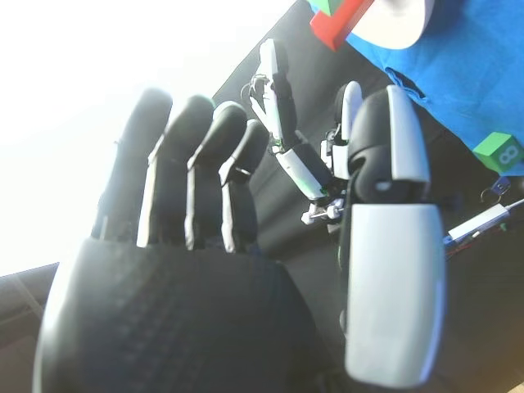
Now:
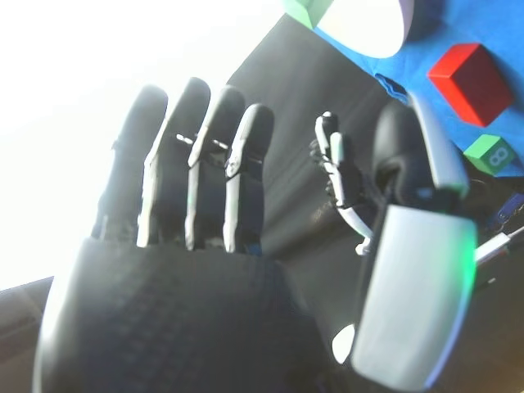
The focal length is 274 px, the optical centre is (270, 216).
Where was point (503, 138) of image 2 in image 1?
[515, 136]
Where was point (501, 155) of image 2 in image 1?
[511, 153]
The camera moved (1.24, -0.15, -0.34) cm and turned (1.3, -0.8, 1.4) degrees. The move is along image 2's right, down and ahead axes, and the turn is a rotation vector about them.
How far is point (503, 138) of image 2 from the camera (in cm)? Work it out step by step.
Same point in image 1: (515, 136)
Lens distortion: too large to triangulate
Depth by eye ≈ 27.4 cm
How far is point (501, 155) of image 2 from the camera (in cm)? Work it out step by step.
Same point in image 1: (511, 153)
Lens distortion: too large to triangulate
Depth by eye ≈ 28.1 cm
